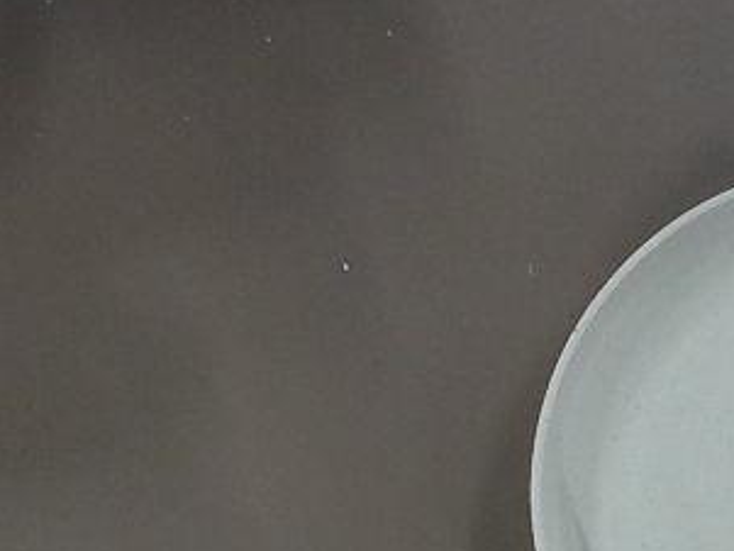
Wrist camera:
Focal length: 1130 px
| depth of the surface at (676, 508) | 36 cm |
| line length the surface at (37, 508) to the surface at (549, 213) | 19 cm |
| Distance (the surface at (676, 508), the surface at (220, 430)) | 15 cm |
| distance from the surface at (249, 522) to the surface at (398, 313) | 8 cm |
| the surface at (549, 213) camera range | 37 cm |
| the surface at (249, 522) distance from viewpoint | 36 cm |
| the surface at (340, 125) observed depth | 38 cm |
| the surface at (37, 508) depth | 37 cm |
